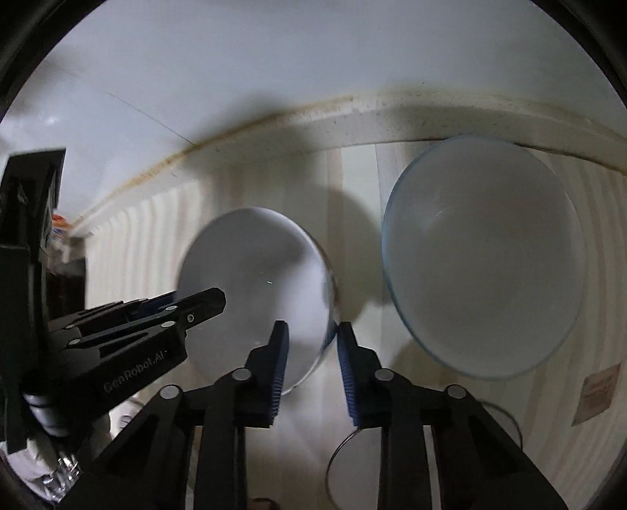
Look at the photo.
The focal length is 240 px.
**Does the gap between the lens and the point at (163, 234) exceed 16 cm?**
yes

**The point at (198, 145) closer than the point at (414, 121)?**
no

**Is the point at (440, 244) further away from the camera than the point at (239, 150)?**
no

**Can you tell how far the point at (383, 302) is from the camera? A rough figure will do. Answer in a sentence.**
Measured from the camera, the point at (383, 302) is 16 cm away.

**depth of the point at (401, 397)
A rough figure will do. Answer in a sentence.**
In this image, the depth of the point at (401, 397) is roughly 6 cm.

